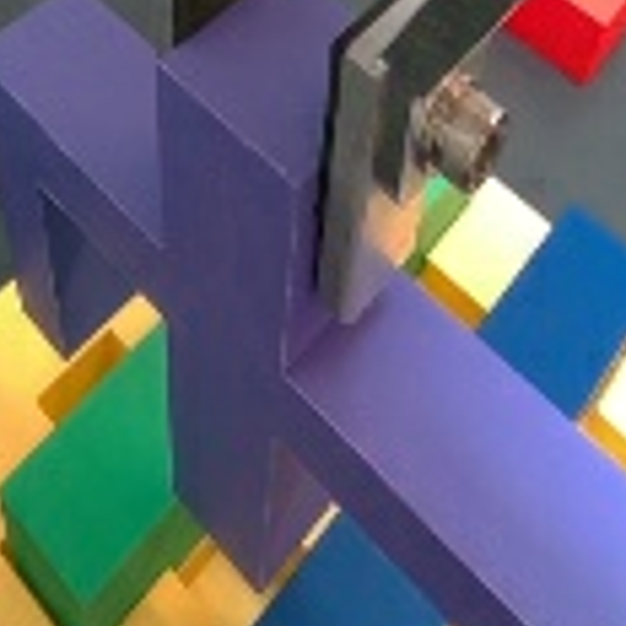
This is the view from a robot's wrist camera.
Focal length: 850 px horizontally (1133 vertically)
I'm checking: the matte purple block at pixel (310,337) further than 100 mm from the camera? Yes
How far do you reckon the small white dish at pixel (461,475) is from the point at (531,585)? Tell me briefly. I can't spot any small white dish.
